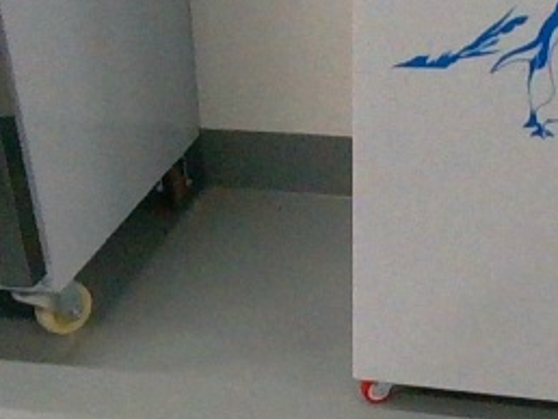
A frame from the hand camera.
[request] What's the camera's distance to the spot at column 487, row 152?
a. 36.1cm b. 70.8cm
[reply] b
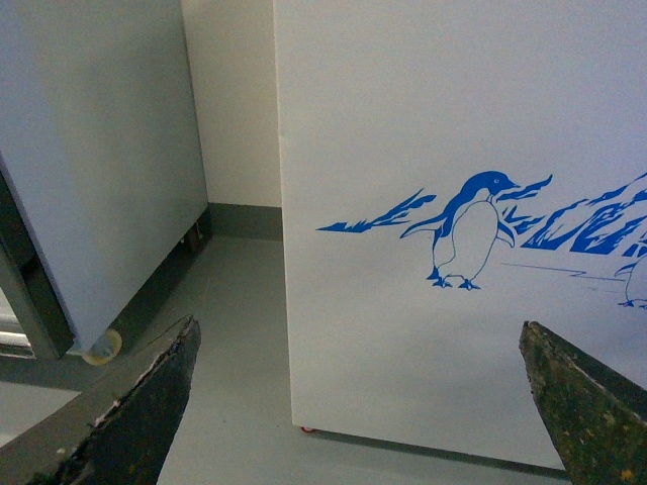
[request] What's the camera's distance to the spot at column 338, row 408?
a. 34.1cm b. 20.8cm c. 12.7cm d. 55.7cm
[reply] d
